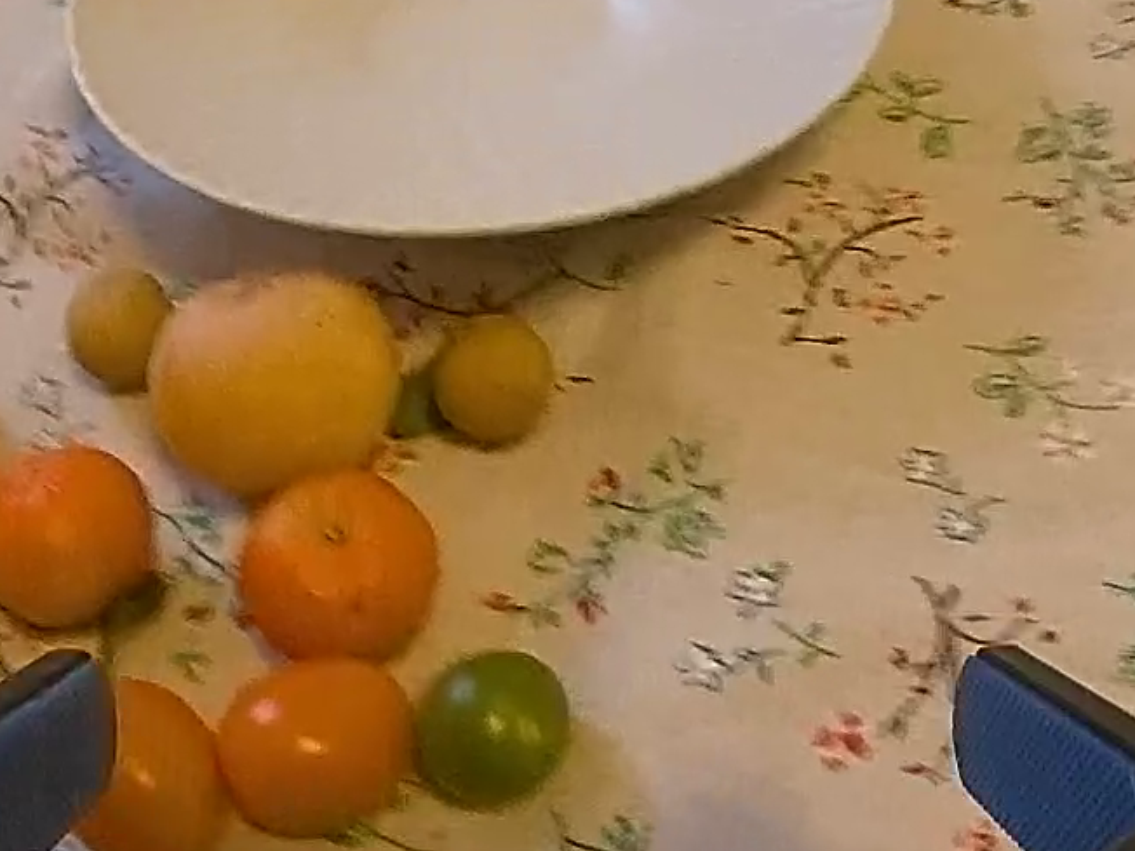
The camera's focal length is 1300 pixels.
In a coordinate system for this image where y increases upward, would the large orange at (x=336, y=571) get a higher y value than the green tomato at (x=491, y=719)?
yes
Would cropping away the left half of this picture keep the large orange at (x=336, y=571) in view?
no
